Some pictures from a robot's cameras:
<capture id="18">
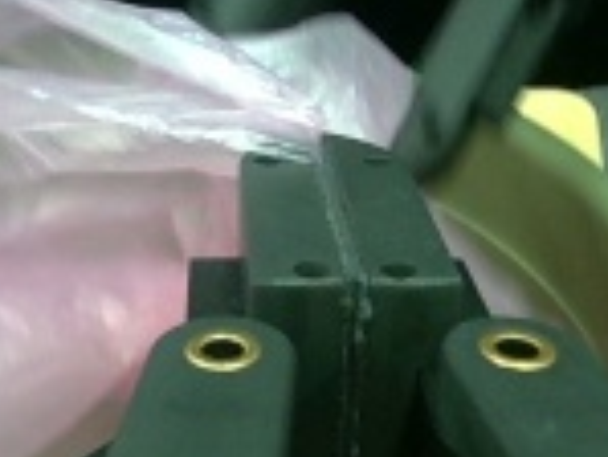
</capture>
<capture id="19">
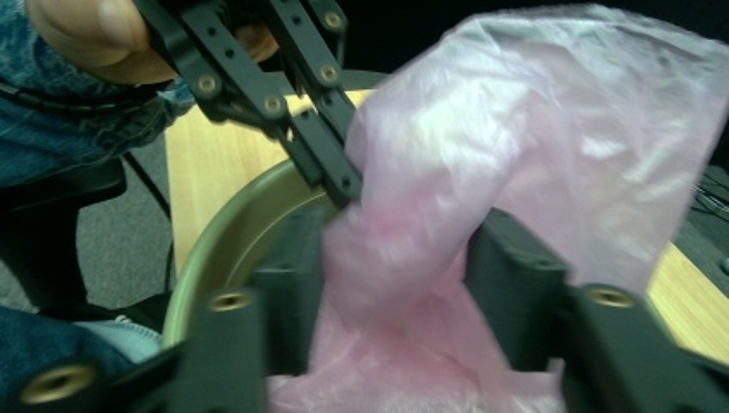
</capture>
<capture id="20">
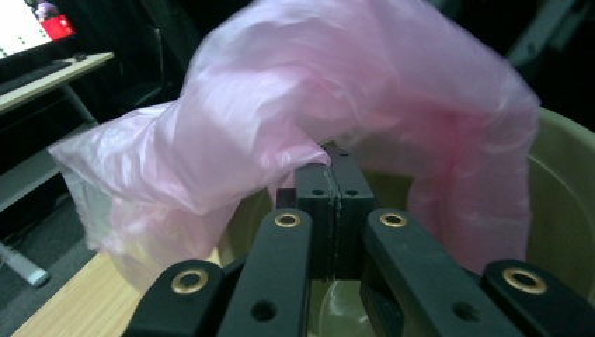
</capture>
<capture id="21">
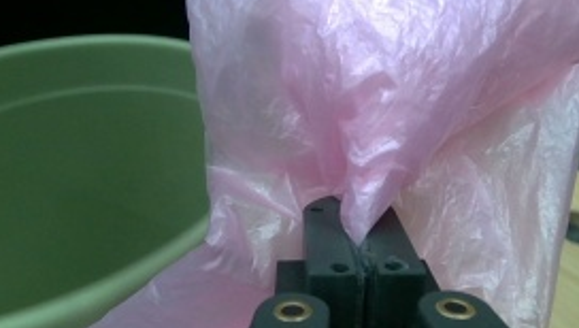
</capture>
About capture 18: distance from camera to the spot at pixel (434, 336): 0.09 metres.
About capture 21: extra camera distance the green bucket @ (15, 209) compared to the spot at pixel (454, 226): 0.18 metres.
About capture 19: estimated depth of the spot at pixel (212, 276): 0.16 metres.
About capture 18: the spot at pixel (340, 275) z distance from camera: 0.09 metres.
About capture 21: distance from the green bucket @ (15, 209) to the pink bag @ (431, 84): 0.29 metres.
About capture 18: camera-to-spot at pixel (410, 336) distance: 0.08 metres.
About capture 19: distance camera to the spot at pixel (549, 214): 0.12 metres.
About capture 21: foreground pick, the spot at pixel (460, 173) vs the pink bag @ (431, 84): The pink bag @ (431, 84).
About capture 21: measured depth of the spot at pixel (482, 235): 0.12 metres.
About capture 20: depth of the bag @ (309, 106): 0.11 metres.
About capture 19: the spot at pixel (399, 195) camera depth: 0.09 metres.
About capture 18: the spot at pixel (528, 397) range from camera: 0.07 metres.
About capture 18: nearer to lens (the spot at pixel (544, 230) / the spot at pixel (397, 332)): The spot at pixel (397, 332).
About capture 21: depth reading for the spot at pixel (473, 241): 0.11 metres.
